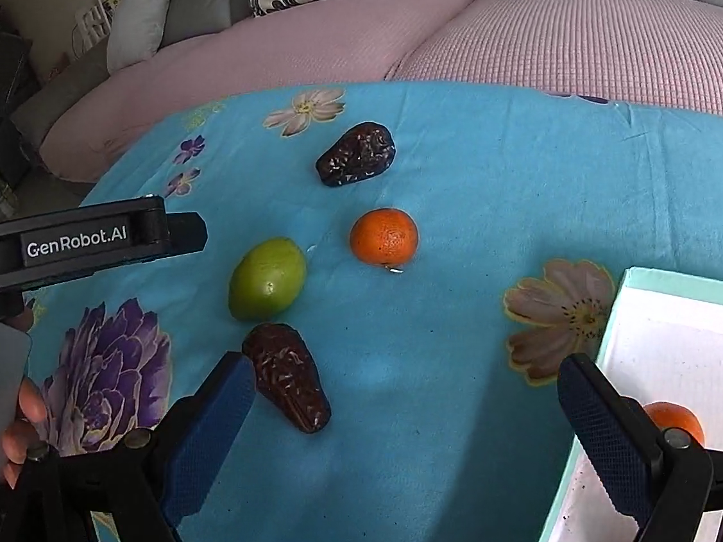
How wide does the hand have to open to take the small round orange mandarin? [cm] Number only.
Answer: 3.5
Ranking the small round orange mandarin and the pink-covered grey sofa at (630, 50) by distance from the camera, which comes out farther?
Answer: pink-covered grey sofa
